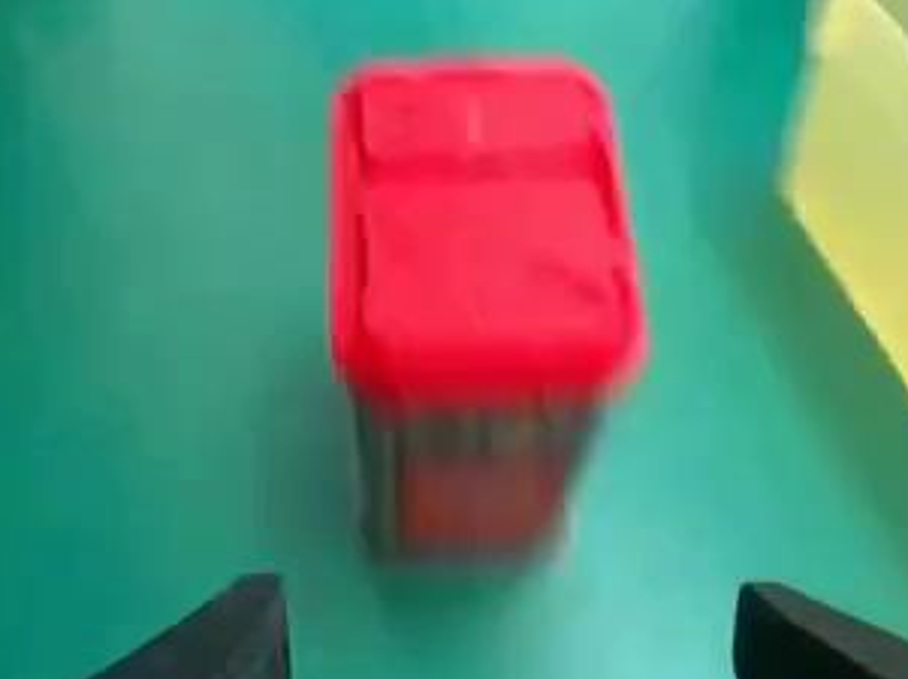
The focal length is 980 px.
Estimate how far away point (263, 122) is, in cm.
26.7
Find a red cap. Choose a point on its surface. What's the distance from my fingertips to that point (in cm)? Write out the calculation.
Where the fingertips would meet: pixel (529, 618), depth ≈ 10.9 cm
Red cap: pixel (484, 242), depth ≈ 13.4 cm
Forward = object depth - fingertip depth = 13.4 - 10.9 = 2.5 cm
Right of the fingertips ≈ -0.4 cm
Down from the fingertips ≈ -4.7 cm
Straight-line distance = √(forward² + right² + down²) = √(2.5² + (-0.4)² + (-4.7)²) = 5.3 cm
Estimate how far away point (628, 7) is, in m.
0.290
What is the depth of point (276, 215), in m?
0.252
